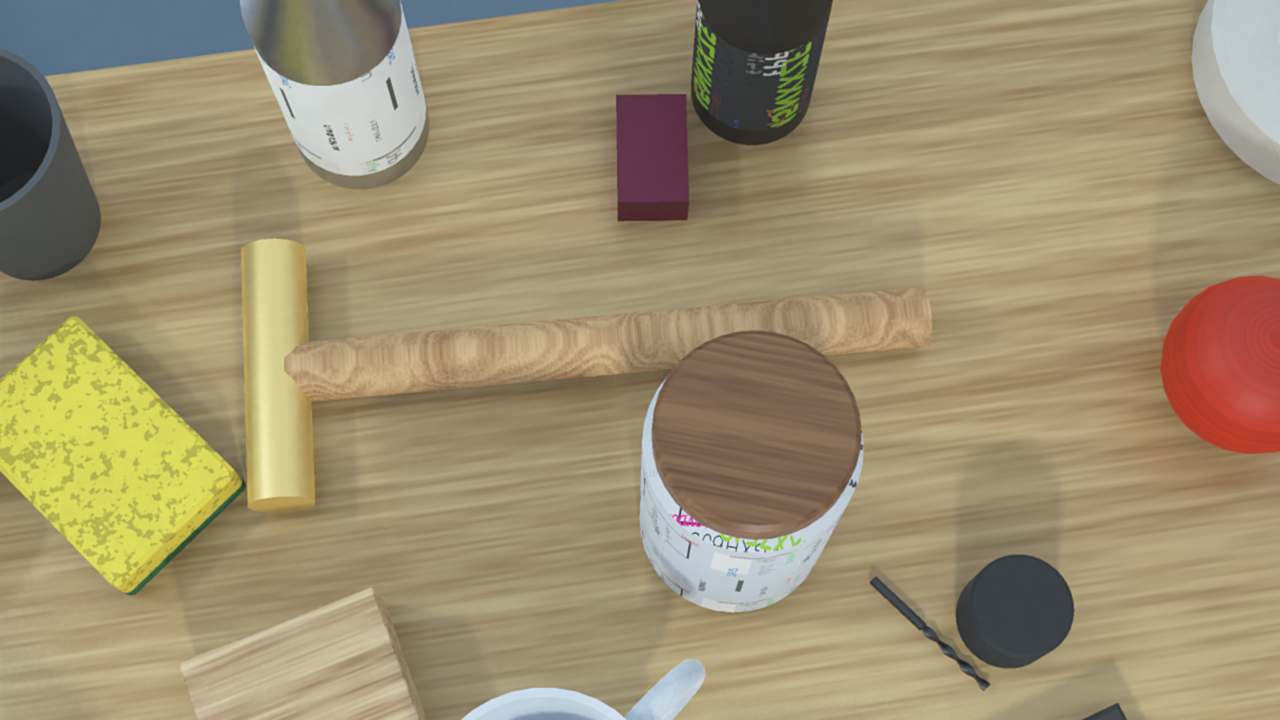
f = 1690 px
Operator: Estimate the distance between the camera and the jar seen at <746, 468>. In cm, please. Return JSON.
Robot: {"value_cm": 55.3}
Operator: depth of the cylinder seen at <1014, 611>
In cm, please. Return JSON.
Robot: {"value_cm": 65.2}
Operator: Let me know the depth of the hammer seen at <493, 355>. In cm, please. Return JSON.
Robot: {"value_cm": 68.9}
